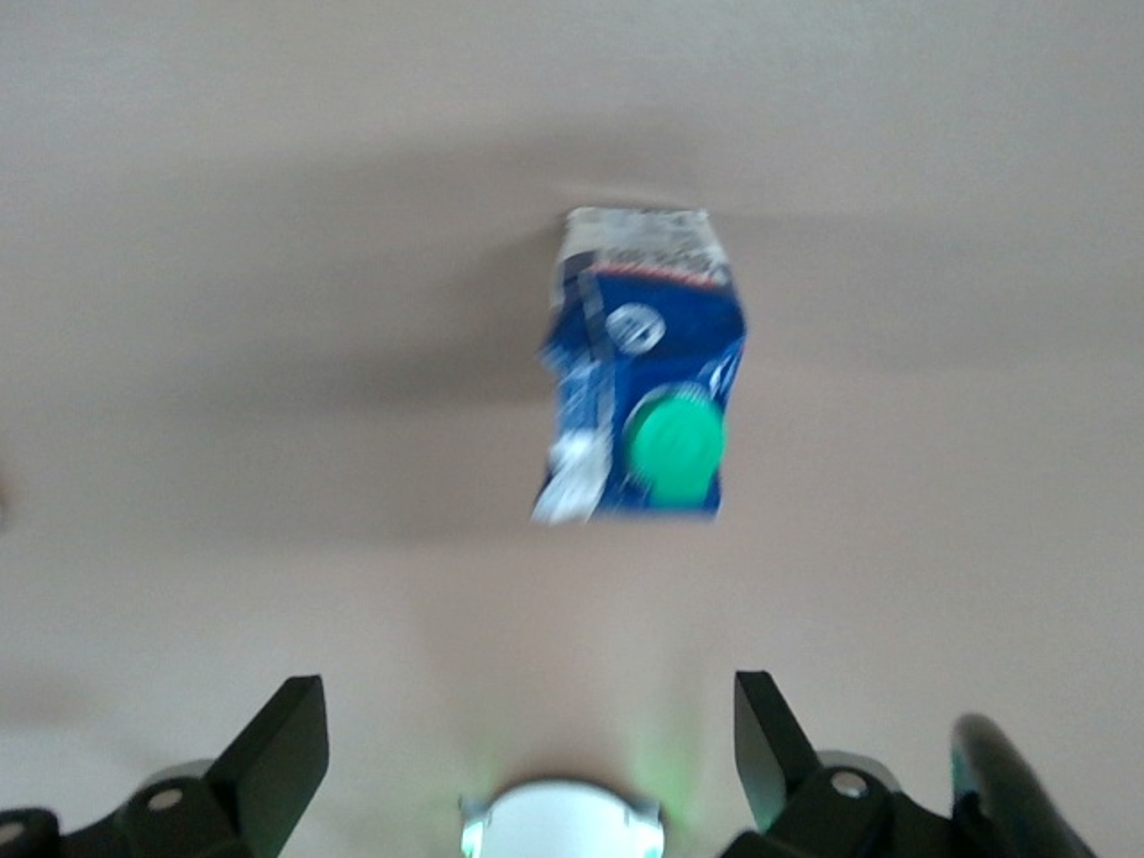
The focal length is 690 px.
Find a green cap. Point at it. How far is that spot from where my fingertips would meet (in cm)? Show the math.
Where the fingertips would meet: at (530, 683), depth ≈ 16.4 cm
Green cap: at (672, 438), depth ≈ 22.8 cm
Ahead = object depth - fingertip depth = 22.8 - 16.4 = 6.4 cm
Right of the fingertips ≈ 4.3 cm
Down from the fingertips ≈ -5.7 cm
Straight-line distance = sqrt(ahead^2 + right^2 + down^2) = sqrt(6.4^2 + 4.3^2 + (-5.7)^2) = 9.6 cm
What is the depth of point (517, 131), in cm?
37.2
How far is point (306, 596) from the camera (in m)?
0.535
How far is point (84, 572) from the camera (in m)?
0.536
